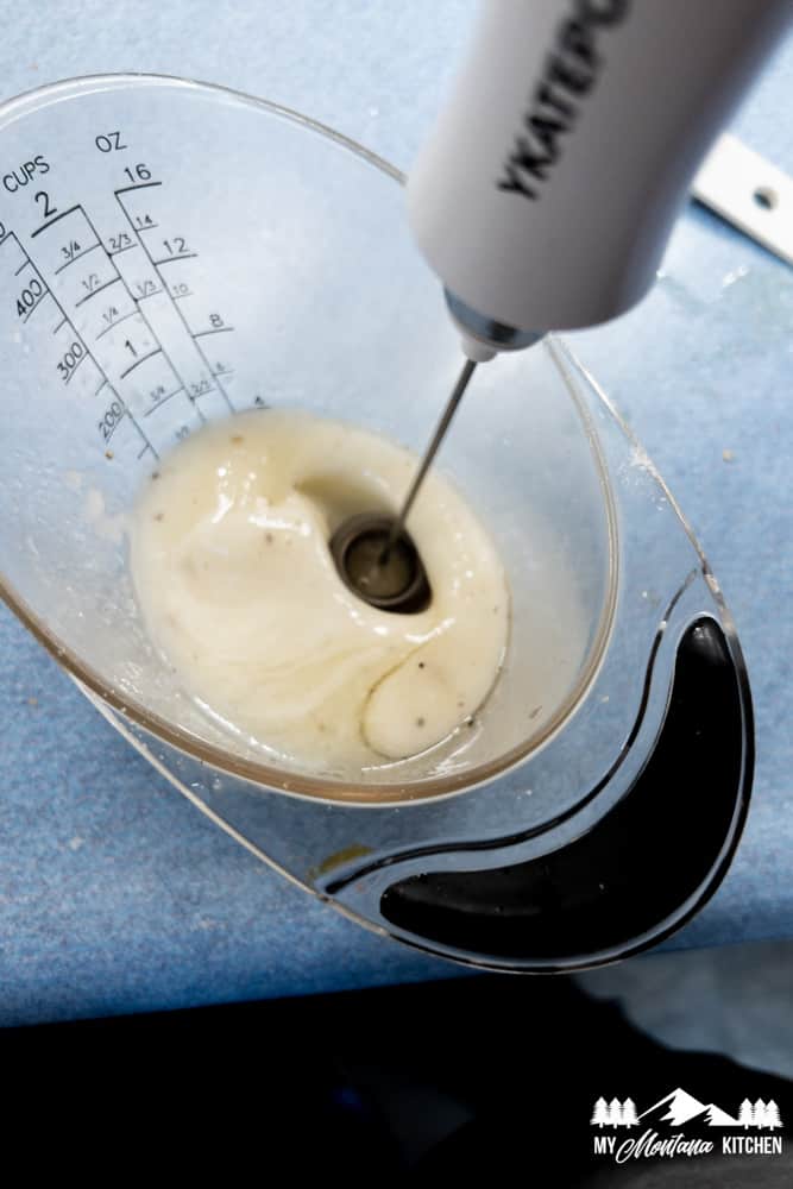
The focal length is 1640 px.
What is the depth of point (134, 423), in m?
0.32
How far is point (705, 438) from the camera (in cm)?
36.7
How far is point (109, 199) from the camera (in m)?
0.30
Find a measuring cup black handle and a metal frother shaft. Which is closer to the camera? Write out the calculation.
Measuring cup black handle: at (618, 849), depth: about 30.7 cm
Metal frother shaft: at (388, 538), depth: about 34.0 cm
Comparison: 30.7 < 34.0
Closer: measuring cup black handle
